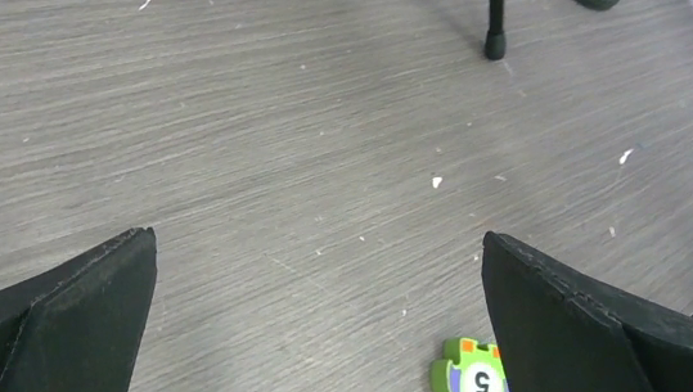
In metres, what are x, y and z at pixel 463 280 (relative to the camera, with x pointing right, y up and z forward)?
(0.083, -0.060, 0.401)

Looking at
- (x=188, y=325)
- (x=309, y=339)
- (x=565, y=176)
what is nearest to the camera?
(x=188, y=325)

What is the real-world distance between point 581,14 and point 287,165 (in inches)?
15.51

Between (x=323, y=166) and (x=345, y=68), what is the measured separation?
84 mm

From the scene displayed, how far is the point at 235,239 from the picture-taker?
33.3cm

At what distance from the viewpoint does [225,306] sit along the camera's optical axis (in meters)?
0.318

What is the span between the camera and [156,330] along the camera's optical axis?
297mm

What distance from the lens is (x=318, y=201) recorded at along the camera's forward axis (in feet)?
1.206

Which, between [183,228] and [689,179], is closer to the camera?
[183,228]

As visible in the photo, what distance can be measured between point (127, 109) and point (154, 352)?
142mm

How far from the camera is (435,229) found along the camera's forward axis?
0.404 metres

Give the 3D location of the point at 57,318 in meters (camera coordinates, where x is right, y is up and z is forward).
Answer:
(-0.049, -0.021, 0.093)

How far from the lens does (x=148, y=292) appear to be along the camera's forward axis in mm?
142

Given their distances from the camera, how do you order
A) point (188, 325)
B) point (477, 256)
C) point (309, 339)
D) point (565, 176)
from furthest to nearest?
1. point (565, 176)
2. point (477, 256)
3. point (309, 339)
4. point (188, 325)

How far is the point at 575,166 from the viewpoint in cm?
49.6

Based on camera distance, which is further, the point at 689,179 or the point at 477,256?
the point at 689,179

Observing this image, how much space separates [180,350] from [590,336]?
25.4cm

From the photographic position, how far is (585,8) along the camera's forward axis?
58.6 centimetres

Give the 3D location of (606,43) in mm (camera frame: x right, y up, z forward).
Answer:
(272, 161, 584)

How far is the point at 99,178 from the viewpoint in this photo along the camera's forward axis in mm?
307

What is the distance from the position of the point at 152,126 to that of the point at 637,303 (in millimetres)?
296

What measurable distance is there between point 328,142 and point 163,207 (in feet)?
0.404

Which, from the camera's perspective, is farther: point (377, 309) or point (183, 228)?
point (377, 309)
